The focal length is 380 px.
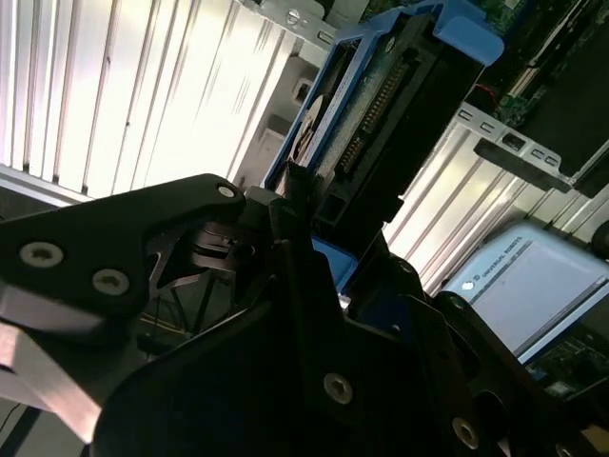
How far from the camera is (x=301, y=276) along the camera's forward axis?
0.285 feet

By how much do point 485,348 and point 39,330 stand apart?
10.5 centimetres

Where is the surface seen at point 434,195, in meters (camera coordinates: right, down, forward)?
(0.186, -0.044, 0.534)

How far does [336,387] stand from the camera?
0.220 ft

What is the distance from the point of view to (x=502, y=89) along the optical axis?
383mm

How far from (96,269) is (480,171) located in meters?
0.53

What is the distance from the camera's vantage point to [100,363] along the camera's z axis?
2.51 inches

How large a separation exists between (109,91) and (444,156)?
0.44 metres

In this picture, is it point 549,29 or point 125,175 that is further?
point 125,175

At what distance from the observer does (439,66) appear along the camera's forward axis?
0.11m

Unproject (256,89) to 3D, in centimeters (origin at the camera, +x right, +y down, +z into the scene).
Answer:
(-5.7, -16.9, 46.1)

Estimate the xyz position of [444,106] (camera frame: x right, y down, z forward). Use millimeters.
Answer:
(41, -35, 110)

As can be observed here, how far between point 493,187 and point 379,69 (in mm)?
468

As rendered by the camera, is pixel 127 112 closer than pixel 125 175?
Yes

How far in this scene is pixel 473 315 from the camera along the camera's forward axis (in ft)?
0.38

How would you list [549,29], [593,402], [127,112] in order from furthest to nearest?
[593,402] → [127,112] → [549,29]

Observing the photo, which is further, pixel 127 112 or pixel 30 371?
pixel 127 112

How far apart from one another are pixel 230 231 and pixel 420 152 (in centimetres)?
6.2

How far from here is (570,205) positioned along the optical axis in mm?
539

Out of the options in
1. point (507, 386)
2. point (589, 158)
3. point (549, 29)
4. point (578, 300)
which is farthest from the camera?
point (578, 300)

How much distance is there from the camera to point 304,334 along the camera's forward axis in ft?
0.23

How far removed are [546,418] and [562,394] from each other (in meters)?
2.38

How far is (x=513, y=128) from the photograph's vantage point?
1.499 feet
